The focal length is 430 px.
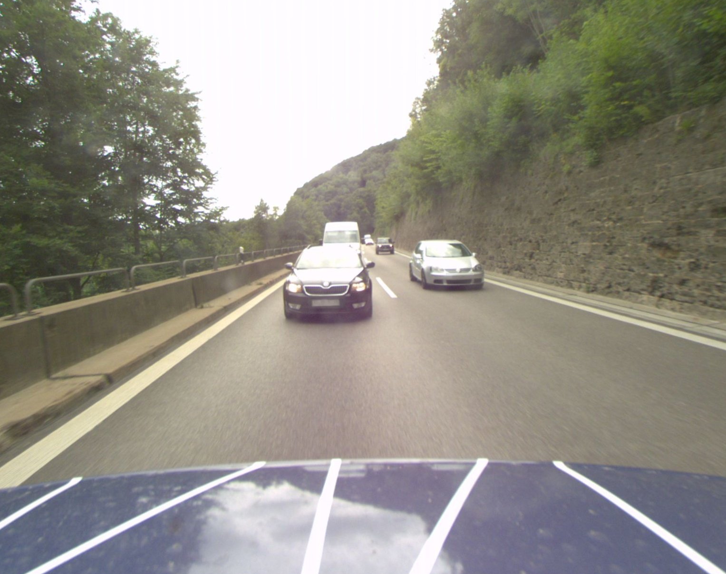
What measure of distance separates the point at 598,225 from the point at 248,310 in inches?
351

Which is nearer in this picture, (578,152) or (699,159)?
(699,159)

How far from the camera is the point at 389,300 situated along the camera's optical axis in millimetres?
11424

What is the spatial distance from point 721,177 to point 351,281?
6.88m

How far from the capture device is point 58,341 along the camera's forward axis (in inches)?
196

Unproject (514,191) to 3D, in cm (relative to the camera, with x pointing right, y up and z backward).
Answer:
(586, 376, -1699)

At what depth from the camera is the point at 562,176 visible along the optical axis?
43.8ft

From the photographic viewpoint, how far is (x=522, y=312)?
30.3 ft

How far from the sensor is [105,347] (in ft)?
19.5

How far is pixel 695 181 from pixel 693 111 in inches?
71.1

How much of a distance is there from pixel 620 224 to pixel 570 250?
1.97 m

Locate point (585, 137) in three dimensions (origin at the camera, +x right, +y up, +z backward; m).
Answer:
(6.08, 4.13, -11.90)

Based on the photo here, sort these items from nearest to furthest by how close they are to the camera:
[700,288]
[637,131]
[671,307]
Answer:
[700,288] → [671,307] → [637,131]

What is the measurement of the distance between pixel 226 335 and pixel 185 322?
4.38 ft

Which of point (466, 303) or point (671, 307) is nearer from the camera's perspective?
point (671, 307)

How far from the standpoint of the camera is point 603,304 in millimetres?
9965

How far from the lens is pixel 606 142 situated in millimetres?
11001

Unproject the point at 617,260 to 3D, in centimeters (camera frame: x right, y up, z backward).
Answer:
(566, 64, -1006)

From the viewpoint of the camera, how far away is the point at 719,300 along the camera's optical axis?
7.34 meters

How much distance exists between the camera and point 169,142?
88.5 ft

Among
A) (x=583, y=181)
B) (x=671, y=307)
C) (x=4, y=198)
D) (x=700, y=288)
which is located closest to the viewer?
(x=700, y=288)

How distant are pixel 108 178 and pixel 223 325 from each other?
91.2 feet

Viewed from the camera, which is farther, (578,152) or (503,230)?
(503,230)
